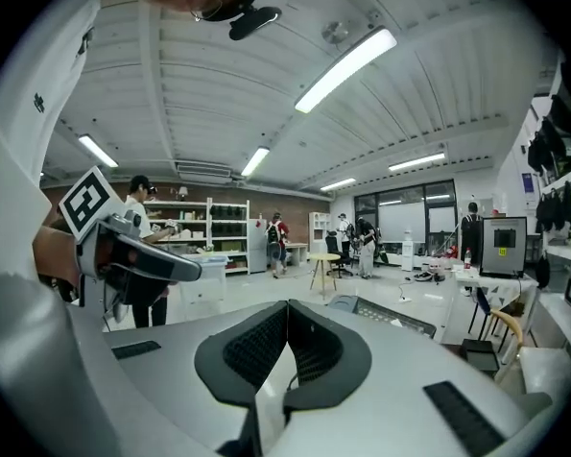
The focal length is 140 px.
[INFO] farther one between point column 180, row 117 and point column 353, row 297: point column 180, row 117
[INFO] distance point column 180, row 117 to point column 175, row 205: 218 cm
[INFO] point column 173, row 265 vs point column 273, row 122 nearer: point column 173, row 265
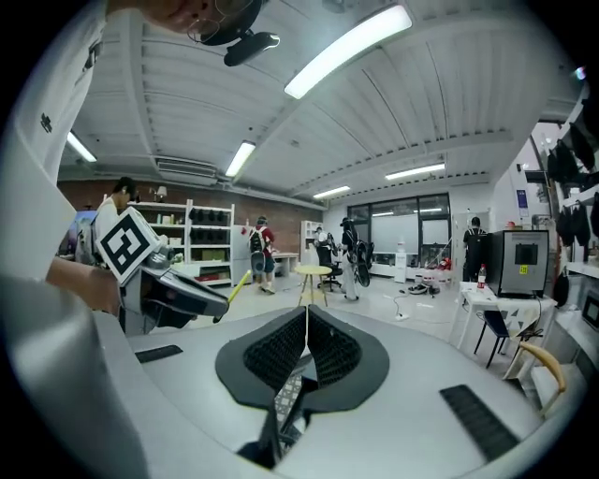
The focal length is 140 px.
[INFO] farther one between point column 225, row 271 and point column 419, row 131: point column 225, row 271
[INFO] distance point column 419, row 131 to point column 389, row 283: 347 cm
[INFO] point column 298, row 228 vs point column 389, row 283 nearer: point column 389, row 283
